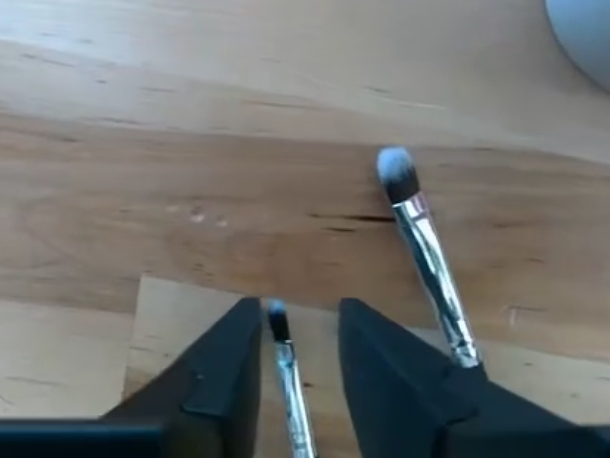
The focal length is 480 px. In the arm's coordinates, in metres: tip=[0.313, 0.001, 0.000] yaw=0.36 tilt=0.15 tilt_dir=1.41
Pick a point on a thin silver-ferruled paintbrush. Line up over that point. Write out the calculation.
Thin silver-ferruled paintbrush: pixel (289, 388)
Spot straight below the gripper: (297, 320)
Offset right in the picture: about -0.002 m
Offset up in the picture: about -0.016 m
Picture right, in the arm's axes = (cos(yaw), sin(yaw)) = (cos(0.36), sin(0.36)) = (0.936, 0.352)
Picture up, in the arm's axes = (-sin(yaw), cos(yaw)) = (-0.352, 0.936)
Move = offset right * picture right + offset up * picture up = -0.002 * (0.936, 0.352) + (-0.016) * (-0.352, 0.936) = (0.004, -0.016) m
Goal = tip + move = (0.313, 0.001) + (0.004, -0.016) = (0.317, -0.015) m
Distance to move = sqrt(0.004^2 + (-0.016)^2) = 0.016 m
Lined up before moving (within 0.02 m)? 0.016 < 0.02, so yes
